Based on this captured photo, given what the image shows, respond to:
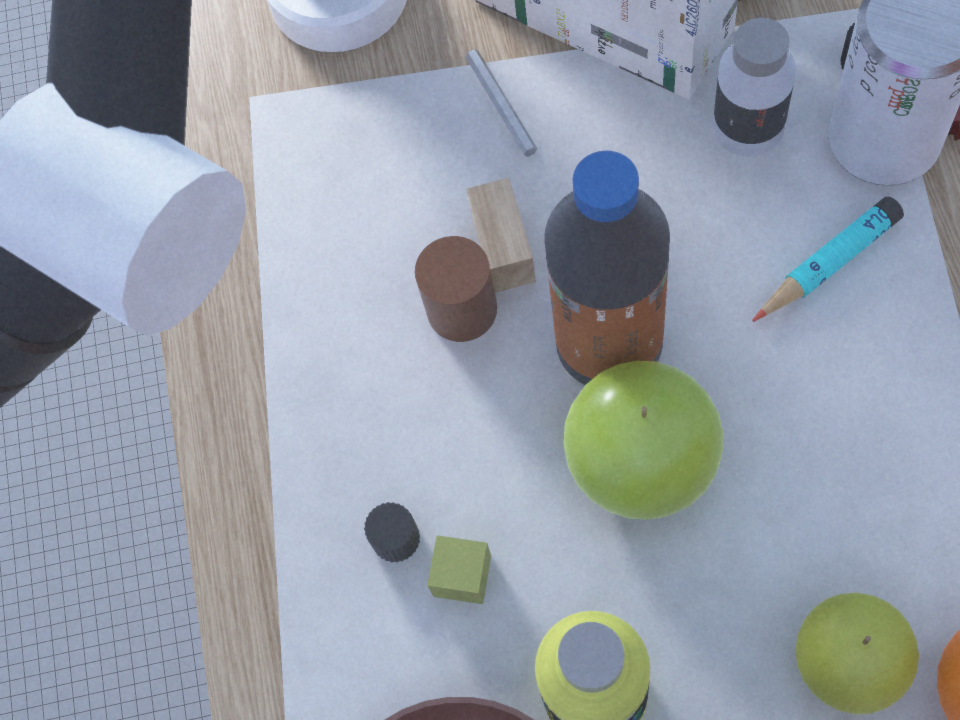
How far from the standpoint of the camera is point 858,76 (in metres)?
0.775

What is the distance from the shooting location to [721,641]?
76.3 centimetres

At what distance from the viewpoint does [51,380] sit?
5.313 ft

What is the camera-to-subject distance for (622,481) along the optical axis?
0.734 meters

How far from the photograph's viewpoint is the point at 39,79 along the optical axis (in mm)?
1772

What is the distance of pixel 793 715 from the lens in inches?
29.36

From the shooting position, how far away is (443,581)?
2.496 ft

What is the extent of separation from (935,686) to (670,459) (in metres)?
0.182

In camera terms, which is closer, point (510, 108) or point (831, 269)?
point (831, 269)

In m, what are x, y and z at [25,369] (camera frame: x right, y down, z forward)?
(-0.189, 0.004, 0.603)

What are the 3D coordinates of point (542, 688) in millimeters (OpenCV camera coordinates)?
(29, 155, 683)

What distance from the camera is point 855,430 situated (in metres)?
0.799

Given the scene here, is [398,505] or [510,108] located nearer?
[398,505]

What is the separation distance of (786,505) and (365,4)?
39.6cm

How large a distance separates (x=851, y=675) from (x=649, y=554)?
130 millimetres

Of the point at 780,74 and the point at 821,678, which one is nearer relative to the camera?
the point at 821,678

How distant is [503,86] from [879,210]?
24.1cm
